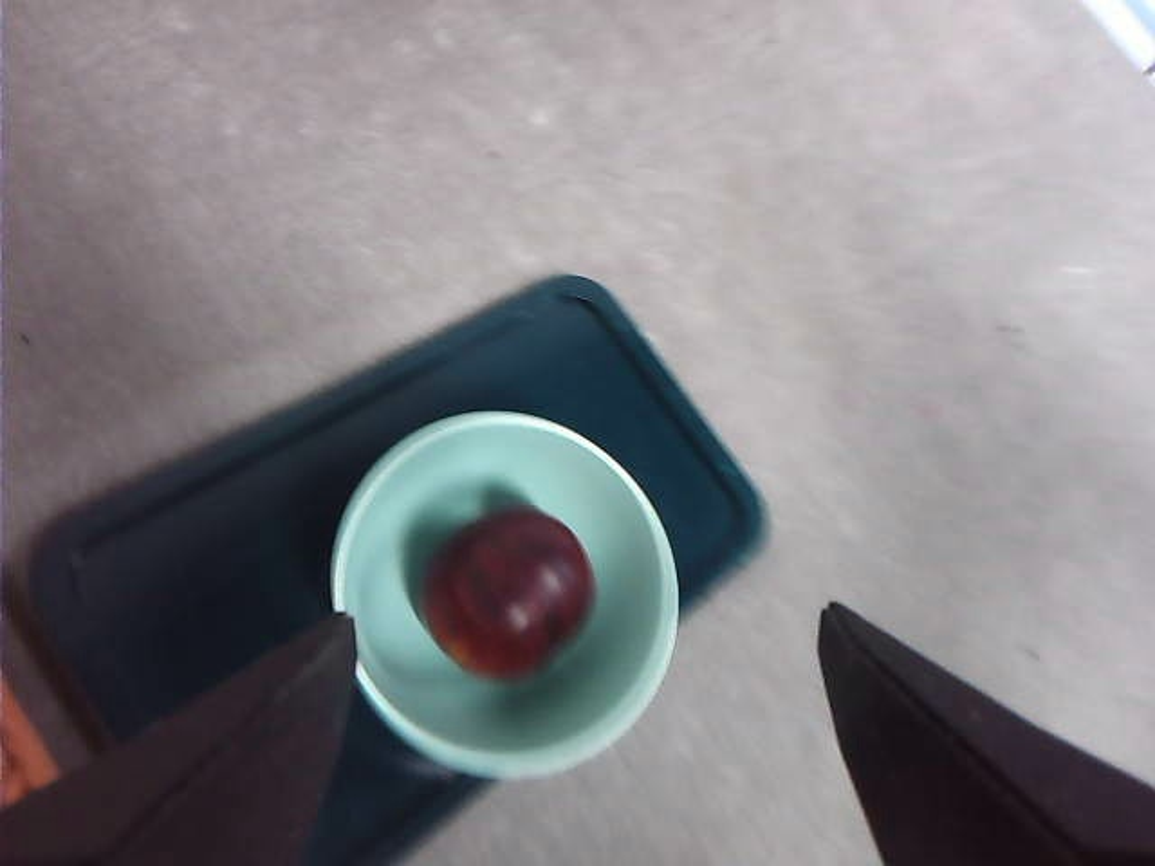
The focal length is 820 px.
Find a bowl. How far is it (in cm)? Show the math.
Position in the image: (401, 654)
Opposite edges: (453, 418), (562, 769)
Span in pixels = sqrt((562 - 453)**2 + (769 - 418)**2) = 368 px
Physical span ~ 12.8 cm
Distance = focal length * physical span / span in pixels = 820 * 12.8 / 368 = 28.5 cm
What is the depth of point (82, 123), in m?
0.352
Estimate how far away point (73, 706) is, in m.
0.272
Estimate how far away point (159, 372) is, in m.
0.326
